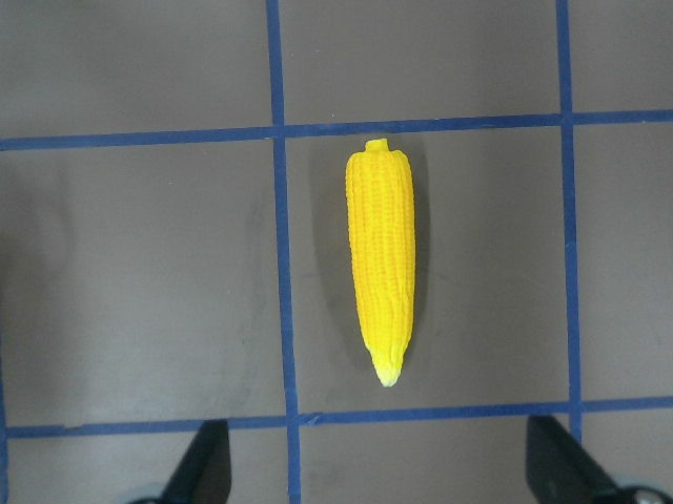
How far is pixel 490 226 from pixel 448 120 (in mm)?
93

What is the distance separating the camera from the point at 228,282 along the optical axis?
40.1 centimetres

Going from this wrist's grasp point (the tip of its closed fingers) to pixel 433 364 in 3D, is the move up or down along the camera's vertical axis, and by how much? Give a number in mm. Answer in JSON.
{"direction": "down", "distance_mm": 36}

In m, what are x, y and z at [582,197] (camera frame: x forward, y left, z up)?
(0.399, -0.199, 0.044)

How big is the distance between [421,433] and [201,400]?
0.185 metres

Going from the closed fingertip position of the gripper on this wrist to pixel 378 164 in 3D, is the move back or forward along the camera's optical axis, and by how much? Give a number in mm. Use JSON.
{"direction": "forward", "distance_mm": 195}

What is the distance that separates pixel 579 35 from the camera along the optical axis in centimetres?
39.3

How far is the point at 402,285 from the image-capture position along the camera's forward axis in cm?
36.1

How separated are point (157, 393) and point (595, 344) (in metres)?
0.365

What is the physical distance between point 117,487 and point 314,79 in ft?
1.234

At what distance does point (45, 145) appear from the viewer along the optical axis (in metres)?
0.396

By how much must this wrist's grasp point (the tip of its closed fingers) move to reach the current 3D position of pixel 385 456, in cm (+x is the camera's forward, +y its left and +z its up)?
(24.8, -2.7, -11.3)

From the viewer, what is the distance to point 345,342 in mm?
404

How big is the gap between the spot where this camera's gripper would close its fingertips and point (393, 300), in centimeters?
20.4

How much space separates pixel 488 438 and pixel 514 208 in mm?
193

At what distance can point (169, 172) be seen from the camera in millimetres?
397

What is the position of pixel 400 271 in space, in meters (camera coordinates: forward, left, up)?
(0.360, -0.045, -0.014)

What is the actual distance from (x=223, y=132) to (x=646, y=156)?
345mm

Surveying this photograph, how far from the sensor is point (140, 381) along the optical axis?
0.404m

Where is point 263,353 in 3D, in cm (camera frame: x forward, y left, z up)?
(40.4, 6.2, -8.4)

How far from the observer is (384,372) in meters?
0.376

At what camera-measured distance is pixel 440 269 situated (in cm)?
40.2
